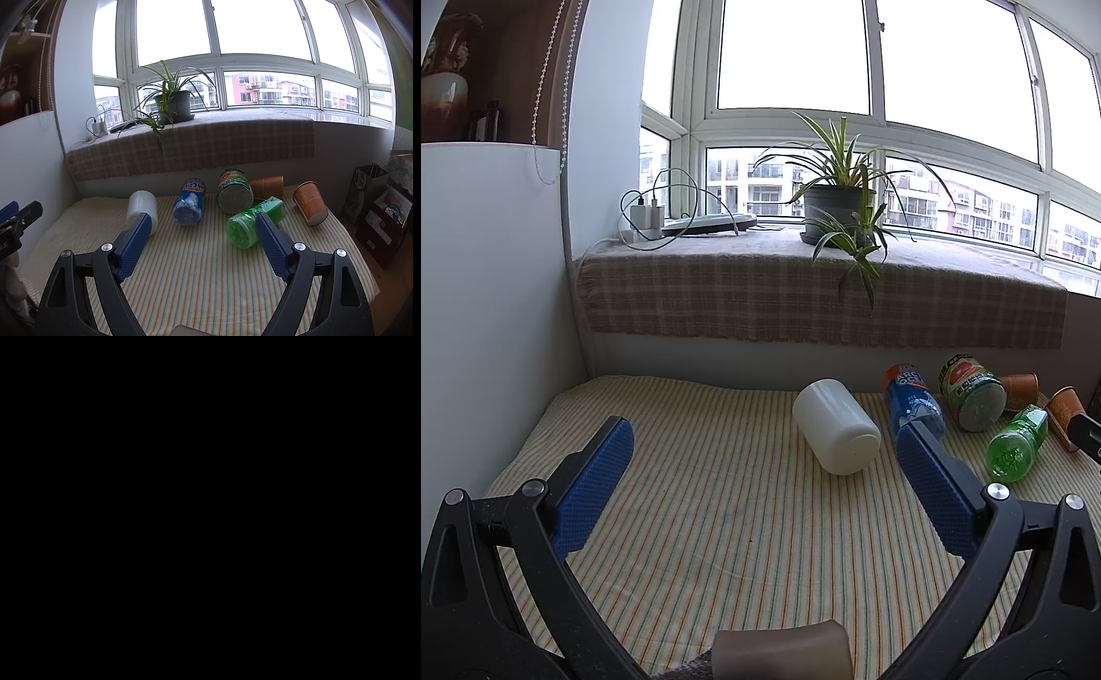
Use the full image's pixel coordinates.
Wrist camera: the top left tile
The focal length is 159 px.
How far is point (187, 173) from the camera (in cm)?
48.0
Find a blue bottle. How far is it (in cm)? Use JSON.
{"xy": [189, 205], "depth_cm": 31.2}
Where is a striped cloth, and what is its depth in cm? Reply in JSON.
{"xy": [196, 271], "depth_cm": 23.0}
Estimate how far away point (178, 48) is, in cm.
91.4
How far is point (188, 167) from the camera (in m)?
0.470
